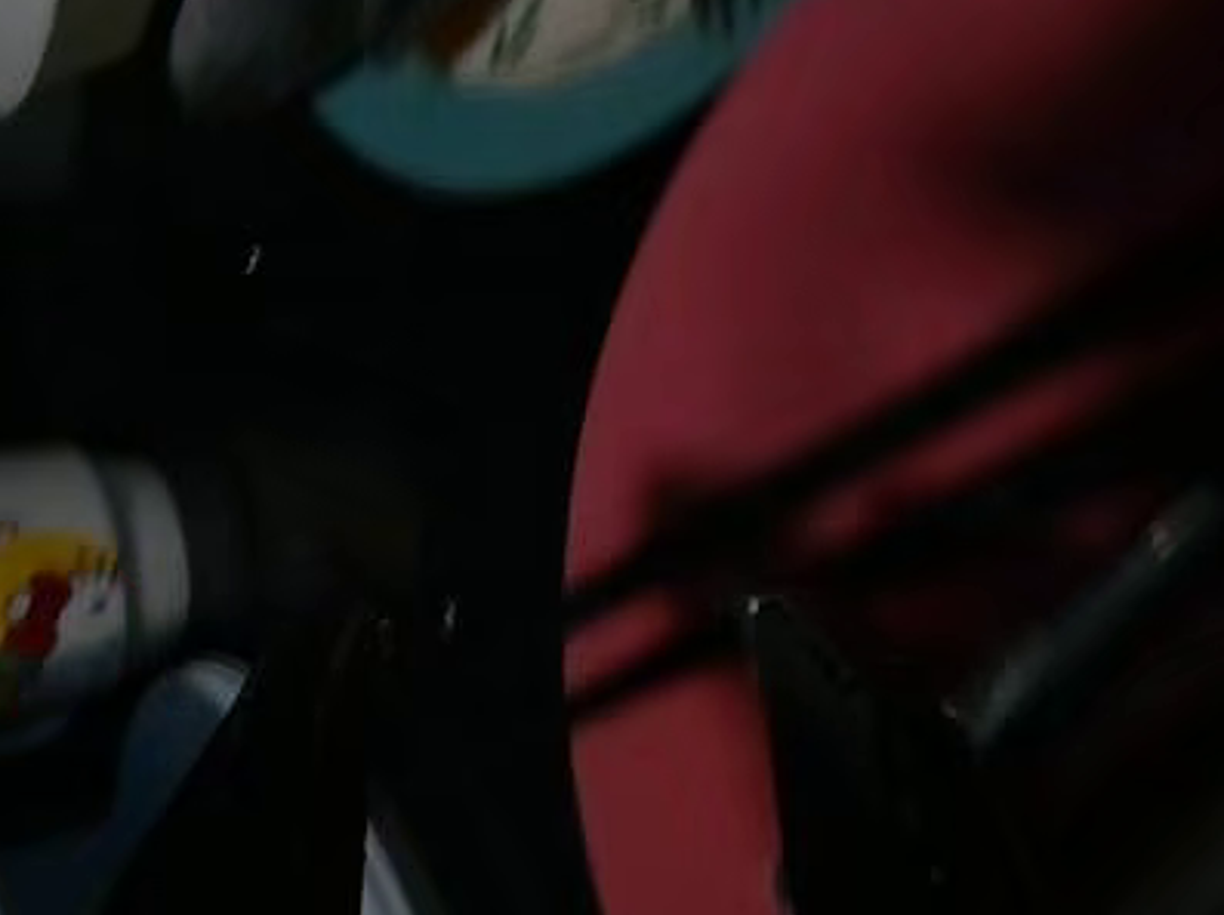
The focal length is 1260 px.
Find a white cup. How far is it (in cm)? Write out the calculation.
Position in the image: (35, 565)
Opposite edges: (22, 454), (46, 718)
Size in the image = sqrt((46 - 22)^2 + (718 - 454)^2) = 265 px
Real size ≈ 8.0 cm
Depth = focal length * real size / size in the image = 1260 * 8.0 / 265 = 38.0 cm
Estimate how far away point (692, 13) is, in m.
0.173
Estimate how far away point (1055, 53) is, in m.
0.133
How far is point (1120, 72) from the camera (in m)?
0.129
